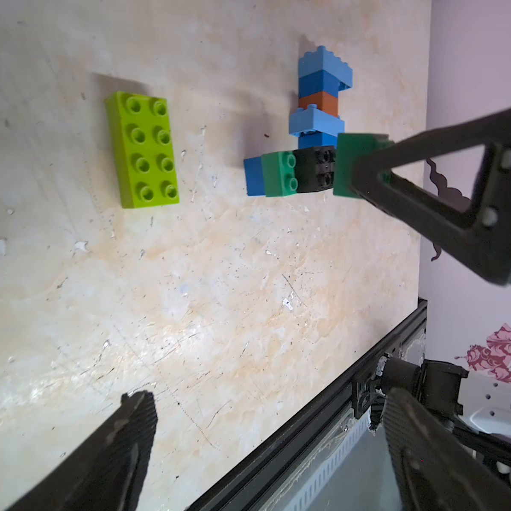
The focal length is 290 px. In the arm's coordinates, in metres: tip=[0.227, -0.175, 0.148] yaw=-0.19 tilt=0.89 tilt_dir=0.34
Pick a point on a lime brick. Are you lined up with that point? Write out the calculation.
Lime brick: pixel (136, 113)
Spot straight below the gripper: (115, 319)
Gap right in the picture ≈ 0.007 m
Gap up in the picture ≈ 0.119 m
Picture right, in the arm's axes = (cos(yaw), sin(yaw)) = (cos(-0.19), sin(-0.19)) = (0.982, -0.189)
Picture up, in the arm's axes = (-sin(yaw), cos(yaw)) = (0.189, 0.982)
Move = gap right * picture right + gap up * picture up = 0.007 * (0.982, -0.189) + 0.119 * (0.189, 0.982) = (0.029, 0.116) m
Target = tip + move = (0.227, -0.175) + (0.029, 0.116) = (0.256, -0.059) m
Distance to move = sqrt(0.029^2 + 0.116^2) = 0.120 m
Lined up (within 0.02 m)? 0.120 >= 0.02, so no
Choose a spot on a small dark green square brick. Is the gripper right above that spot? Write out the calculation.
Small dark green square brick: pixel (278, 162)
Spot straight below the gripper: (115, 319)
Gap right in the picture ≈ 0.098 m
Gap up in the picture ≈ 0.101 m
Picture right, in the arm's axes = (cos(yaw), sin(yaw)) = (cos(-0.19), sin(-0.19)) = (0.982, -0.189)
Picture up, in the arm's axes = (-sin(yaw), cos(yaw)) = (0.189, 0.982)
Move = gap right * picture right + gap up * picture up = 0.098 * (0.982, -0.189) + 0.101 * (0.189, 0.982) = (0.115, 0.081) m
Target = tip + move = (0.227, -0.175) + (0.115, 0.081) = (0.342, -0.094) m
Distance to move = sqrt(0.115^2 + 0.081^2) = 0.141 m
Lined up (within 0.02 m)? 0.141 >= 0.02, so no
